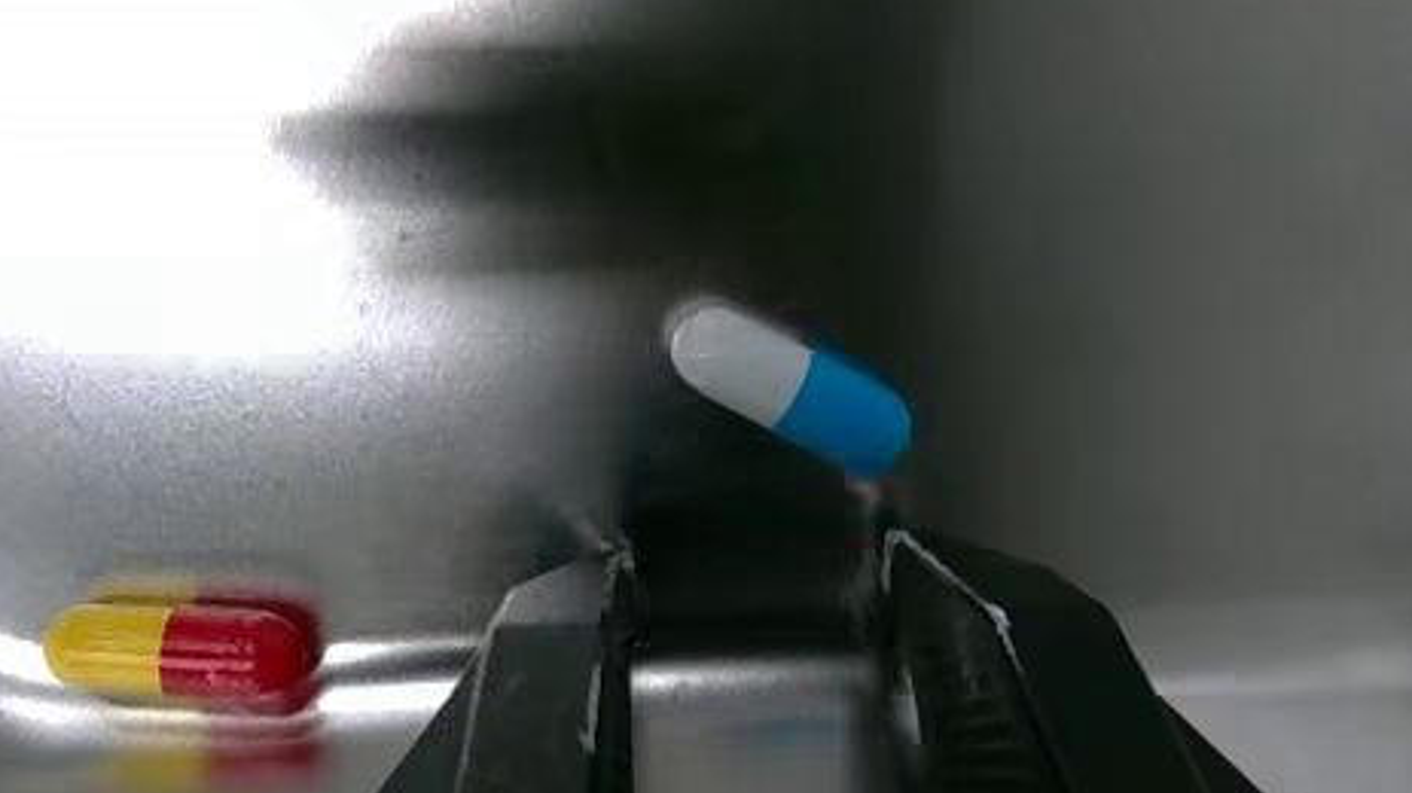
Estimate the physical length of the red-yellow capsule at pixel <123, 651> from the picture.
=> My estimate is 21 mm.
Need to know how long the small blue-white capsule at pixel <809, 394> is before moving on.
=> Estimated 21 mm.
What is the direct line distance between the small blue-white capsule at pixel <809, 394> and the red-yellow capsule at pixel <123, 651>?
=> About 60 mm.
